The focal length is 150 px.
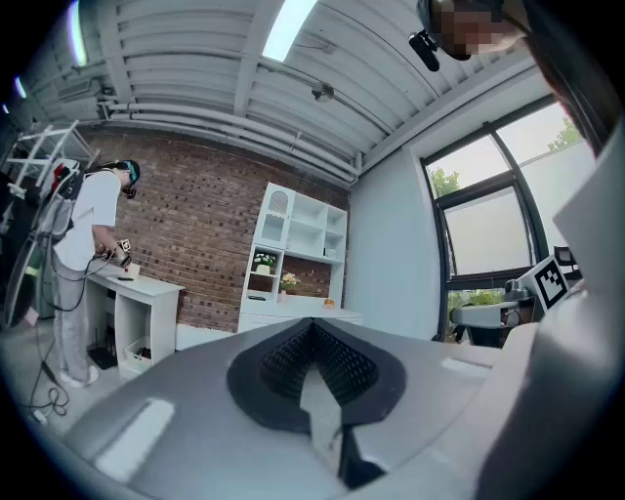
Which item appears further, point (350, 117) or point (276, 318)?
point (350, 117)

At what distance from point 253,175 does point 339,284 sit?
1.70 metres

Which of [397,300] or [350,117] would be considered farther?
[350,117]

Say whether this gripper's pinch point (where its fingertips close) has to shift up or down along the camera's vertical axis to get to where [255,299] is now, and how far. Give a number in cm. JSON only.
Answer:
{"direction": "down", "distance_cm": 40.9}

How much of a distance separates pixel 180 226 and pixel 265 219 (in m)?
0.93

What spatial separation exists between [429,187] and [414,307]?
1.35m

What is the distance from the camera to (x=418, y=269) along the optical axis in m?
1.21

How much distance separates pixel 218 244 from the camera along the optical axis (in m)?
1.38

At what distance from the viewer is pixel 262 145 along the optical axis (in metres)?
1.62

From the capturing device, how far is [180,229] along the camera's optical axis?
1.21 meters

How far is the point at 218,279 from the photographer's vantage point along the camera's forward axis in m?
1.33

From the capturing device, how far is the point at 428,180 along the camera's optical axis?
1407 millimetres

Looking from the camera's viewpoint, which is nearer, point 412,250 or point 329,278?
point 412,250

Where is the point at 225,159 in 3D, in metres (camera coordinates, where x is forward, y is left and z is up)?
(1.524, 1.088, 1.102)

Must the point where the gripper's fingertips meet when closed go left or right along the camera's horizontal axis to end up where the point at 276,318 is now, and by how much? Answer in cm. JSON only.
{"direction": "left", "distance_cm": 24.1}

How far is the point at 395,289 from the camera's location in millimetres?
1363

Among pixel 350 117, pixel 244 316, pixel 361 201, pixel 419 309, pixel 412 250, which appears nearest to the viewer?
pixel 244 316

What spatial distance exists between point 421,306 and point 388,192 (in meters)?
1.37

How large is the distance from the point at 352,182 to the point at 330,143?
2.208ft

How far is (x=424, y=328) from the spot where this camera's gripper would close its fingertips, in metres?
1.47

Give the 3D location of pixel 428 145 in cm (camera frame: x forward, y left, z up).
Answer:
(133.6, -144.2, 128.7)

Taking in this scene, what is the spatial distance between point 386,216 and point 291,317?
5.051ft

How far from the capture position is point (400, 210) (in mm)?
1505

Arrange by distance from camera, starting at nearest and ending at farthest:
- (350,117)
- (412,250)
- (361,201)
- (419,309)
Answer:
(419,309) < (412,250) < (350,117) < (361,201)

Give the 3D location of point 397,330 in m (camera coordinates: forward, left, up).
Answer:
(1.220, -0.836, -0.811)

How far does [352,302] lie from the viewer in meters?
1.83

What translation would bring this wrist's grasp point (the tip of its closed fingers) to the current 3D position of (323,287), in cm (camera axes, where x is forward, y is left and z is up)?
(175.3, -13.6, -45.9)
